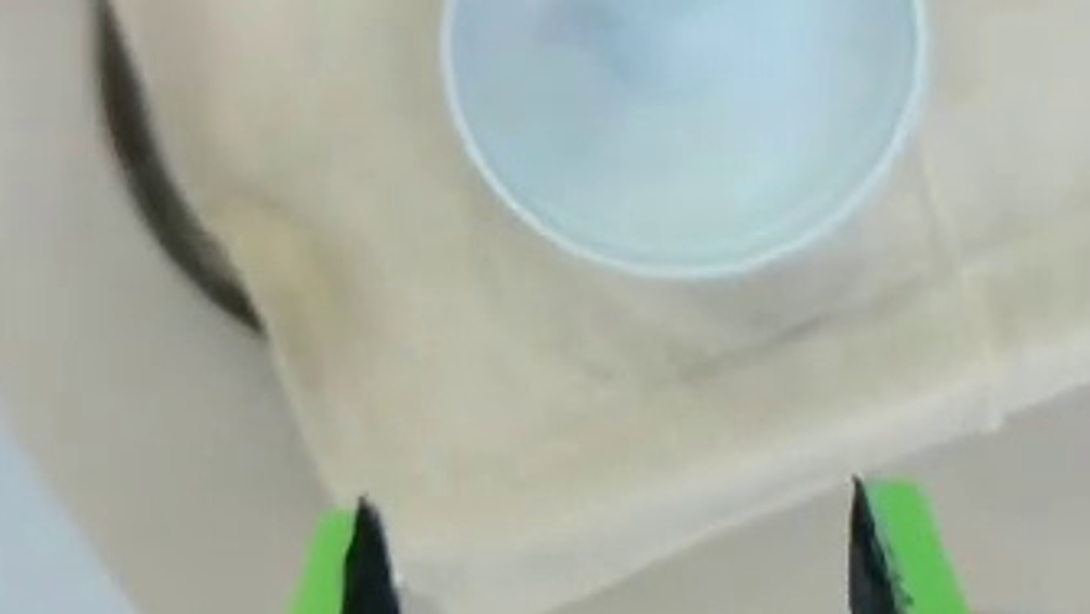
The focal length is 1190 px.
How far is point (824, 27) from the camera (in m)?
0.308
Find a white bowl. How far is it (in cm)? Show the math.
Pixel: (686, 44)
Endpoints: (445, 42), (925, 42)
Size in pixels = 925 - 445 = 480 px
Real size ≈ 11.7 cm
Distance from the camera = focal length * real size / size in pixels = 1190 * 11.7 / 480 = 29.0 cm
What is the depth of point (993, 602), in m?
0.411
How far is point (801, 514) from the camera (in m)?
0.393
